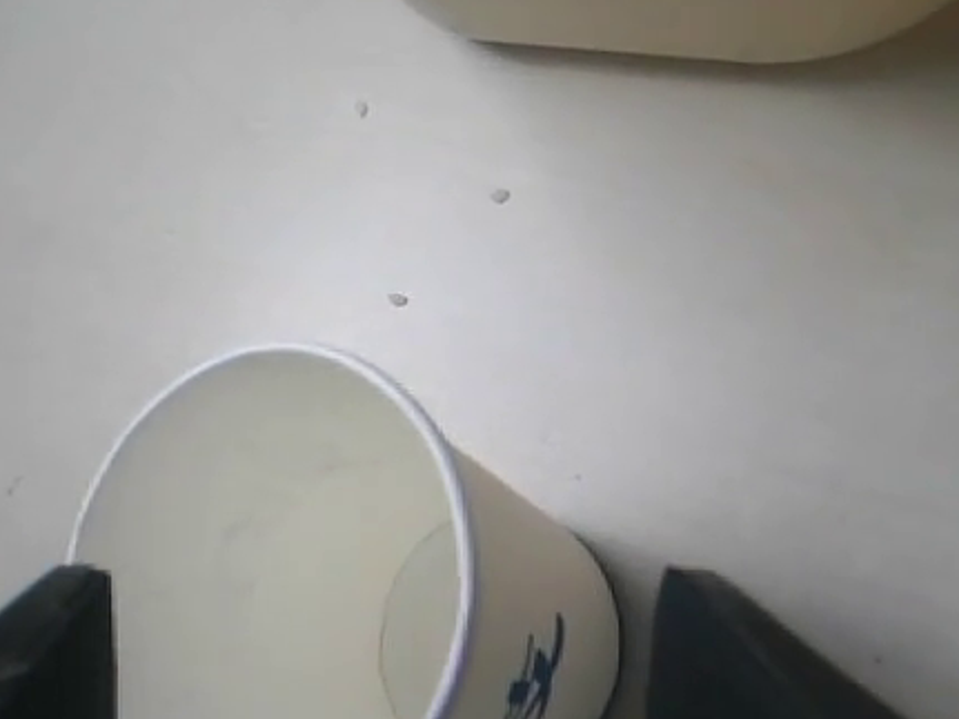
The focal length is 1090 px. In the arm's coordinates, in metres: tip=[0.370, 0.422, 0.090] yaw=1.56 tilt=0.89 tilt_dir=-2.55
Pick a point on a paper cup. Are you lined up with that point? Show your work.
Paper cup: at (363, 633)
Spot straight below the gripper: (481, 655)
Gap right in the image ≈ -0.074 m
Gap up in the image ≈ 0.011 m
Image right, in the arm's axes = (cos(yaw), sin(yaw)) = (cos(1.56), sin(1.56)) = (0.011, 1.000)
Image up, in the arm's axes = (-sin(yaw), cos(yaw)) = (-1.000, 0.011)
Move = gap right · image right + gap up · image up = -0.074 · (0.011, 1.000) + 0.011 · (-1.000, 0.011) = (-0.012, -0.074) m
Target = tip + move = (0.370, 0.422) + (-0.012, -0.074) = (0.358, 0.348) m
Length of the move = √((-0.012)² + (-0.074)²) = 0.075 m
Lined up (within 0.02 m)? 0.075 ≥ 0.02, so no
